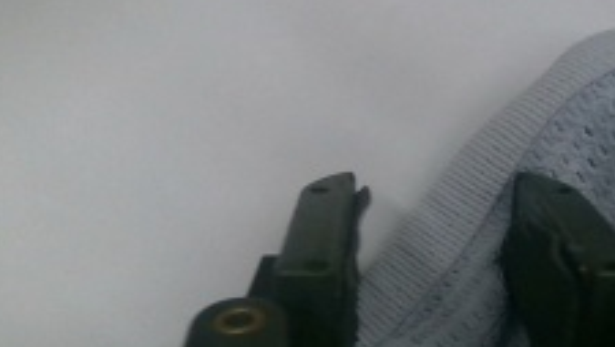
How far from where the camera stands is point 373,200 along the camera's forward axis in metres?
0.10

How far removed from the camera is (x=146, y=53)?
135 mm

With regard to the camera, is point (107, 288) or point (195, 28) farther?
point (195, 28)

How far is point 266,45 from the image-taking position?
0.13 m

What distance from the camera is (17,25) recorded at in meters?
0.14

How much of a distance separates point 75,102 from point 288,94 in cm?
4.4

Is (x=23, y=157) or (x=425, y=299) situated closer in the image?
(x=425, y=299)

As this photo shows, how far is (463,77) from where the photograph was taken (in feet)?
0.42

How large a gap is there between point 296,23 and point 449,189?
6.0cm

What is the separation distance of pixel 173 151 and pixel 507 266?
7.0 centimetres

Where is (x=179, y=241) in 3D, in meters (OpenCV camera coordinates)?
(-0.024, 0.013, 0.115)

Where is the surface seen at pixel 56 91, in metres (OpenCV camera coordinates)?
(-0.052, -0.017, 0.132)

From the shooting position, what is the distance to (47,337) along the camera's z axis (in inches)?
4.30

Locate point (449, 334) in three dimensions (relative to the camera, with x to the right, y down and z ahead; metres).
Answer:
(0.022, 0.025, 0.089)

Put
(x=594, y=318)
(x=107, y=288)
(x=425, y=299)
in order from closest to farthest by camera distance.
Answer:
(x=594, y=318)
(x=425, y=299)
(x=107, y=288)

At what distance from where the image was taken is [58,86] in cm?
13.2

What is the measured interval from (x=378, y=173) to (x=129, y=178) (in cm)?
4.9

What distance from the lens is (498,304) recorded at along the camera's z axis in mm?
89

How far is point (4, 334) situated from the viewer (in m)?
0.11

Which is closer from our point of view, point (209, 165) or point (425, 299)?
point (425, 299)

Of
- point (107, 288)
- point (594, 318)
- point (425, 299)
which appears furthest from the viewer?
point (107, 288)

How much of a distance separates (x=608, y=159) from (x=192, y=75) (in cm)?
8.6
